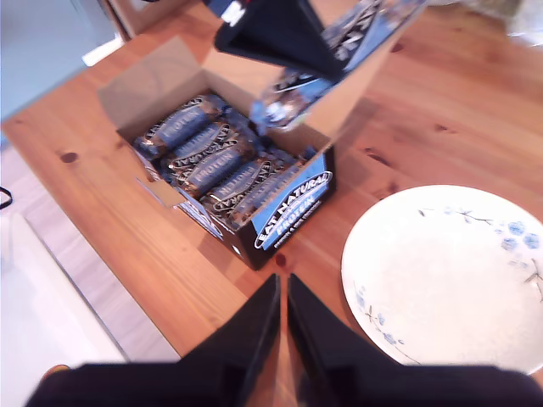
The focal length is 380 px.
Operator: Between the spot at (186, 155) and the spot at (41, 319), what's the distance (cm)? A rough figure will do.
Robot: 24cm
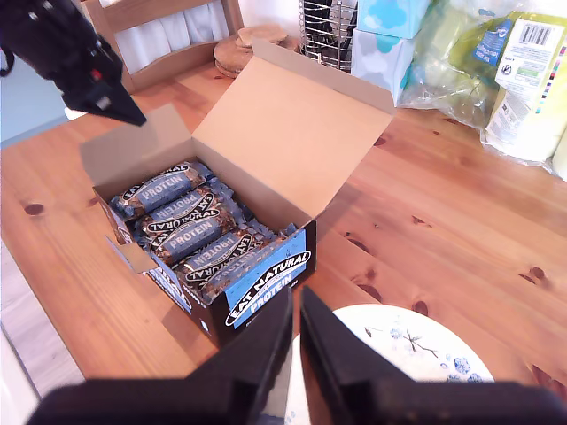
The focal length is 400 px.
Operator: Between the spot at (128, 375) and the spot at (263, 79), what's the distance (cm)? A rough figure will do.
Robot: 38cm
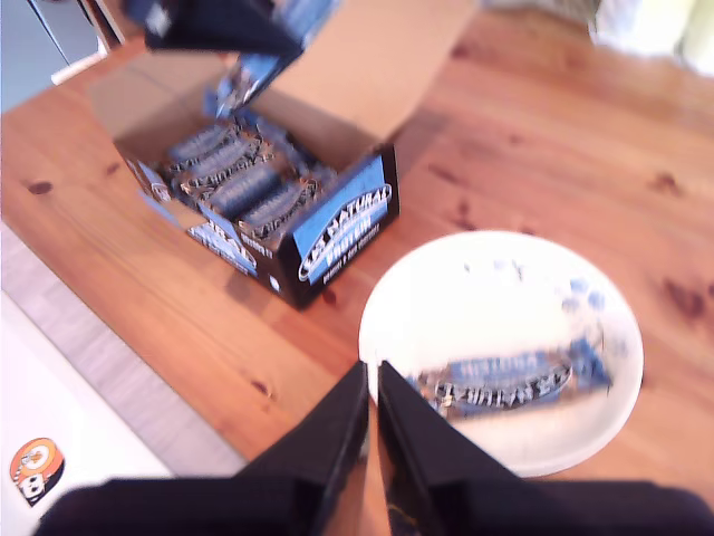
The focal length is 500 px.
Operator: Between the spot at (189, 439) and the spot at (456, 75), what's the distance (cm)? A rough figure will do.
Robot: 50cm
